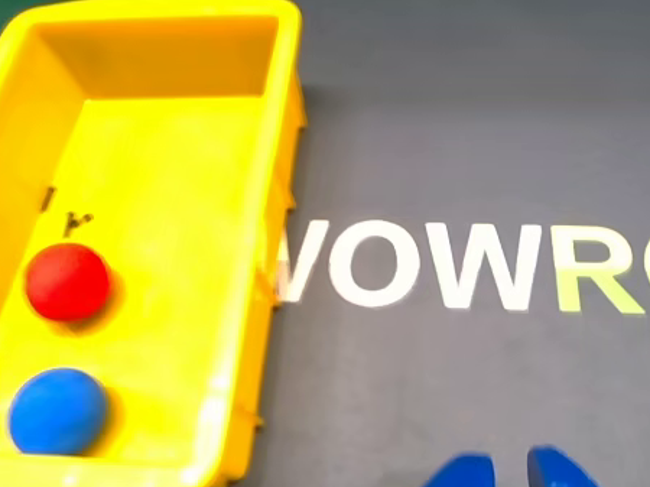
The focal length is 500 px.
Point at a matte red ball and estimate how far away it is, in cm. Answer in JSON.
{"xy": [67, 275], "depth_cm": 19.5}
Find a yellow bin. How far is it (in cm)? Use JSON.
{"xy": [143, 114], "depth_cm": 26.6}
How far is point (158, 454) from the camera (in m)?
0.19
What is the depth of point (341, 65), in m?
0.28
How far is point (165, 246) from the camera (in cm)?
22.9
